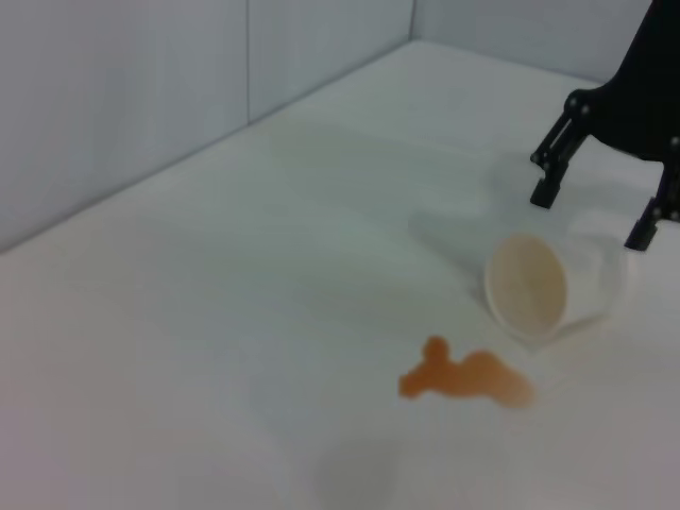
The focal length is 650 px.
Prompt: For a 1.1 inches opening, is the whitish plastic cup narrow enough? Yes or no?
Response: No.

